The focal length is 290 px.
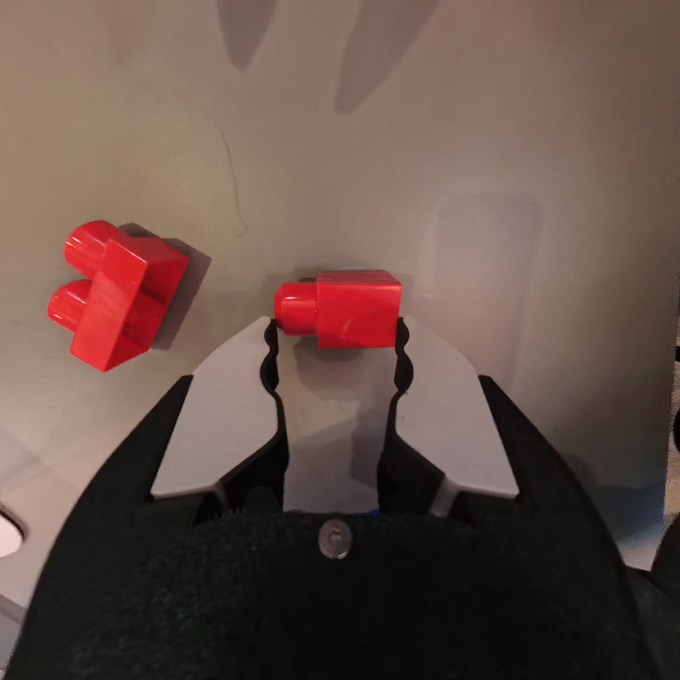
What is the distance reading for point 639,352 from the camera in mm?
178

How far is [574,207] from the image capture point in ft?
0.474

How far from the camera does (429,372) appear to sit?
0.092 metres

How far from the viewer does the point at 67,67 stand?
0.389 feet

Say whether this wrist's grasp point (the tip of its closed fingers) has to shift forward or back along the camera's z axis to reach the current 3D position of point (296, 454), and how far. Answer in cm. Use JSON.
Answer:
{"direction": "forward", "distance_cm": 6.3}

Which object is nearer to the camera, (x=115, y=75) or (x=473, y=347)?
(x=115, y=75)

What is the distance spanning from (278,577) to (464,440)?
0.162 feet

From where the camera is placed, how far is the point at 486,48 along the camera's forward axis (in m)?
0.119

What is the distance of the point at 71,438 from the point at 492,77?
31.6cm

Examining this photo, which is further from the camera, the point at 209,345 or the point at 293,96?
the point at 209,345

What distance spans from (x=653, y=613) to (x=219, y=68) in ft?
1.145

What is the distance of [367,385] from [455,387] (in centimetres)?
10.0

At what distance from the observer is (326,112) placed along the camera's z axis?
0.416ft

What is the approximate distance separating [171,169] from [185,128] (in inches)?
0.75

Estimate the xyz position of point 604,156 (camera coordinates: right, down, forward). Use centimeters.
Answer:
(12.6, -8.7, 13.6)

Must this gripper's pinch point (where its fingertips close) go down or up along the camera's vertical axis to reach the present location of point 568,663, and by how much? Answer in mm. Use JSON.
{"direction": "down", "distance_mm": 52}

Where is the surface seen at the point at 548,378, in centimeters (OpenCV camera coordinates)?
(13.5, 2.5, 18.5)

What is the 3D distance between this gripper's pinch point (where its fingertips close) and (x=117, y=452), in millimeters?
98

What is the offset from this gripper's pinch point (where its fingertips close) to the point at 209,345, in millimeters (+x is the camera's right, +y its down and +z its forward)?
(-77, 13, 27)

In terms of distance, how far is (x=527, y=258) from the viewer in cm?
15.4

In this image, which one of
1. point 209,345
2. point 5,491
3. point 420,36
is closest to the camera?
point 420,36

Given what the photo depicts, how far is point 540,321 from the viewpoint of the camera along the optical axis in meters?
0.169

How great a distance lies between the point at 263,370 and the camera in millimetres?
93

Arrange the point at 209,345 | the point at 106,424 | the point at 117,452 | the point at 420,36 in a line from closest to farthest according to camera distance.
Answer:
the point at 117,452 → the point at 420,36 → the point at 209,345 → the point at 106,424

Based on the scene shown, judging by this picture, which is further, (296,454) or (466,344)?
(296,454)

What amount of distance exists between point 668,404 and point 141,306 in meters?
0.329

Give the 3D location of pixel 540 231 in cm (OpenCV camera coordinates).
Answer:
(10.4, -5.7, 14.9)
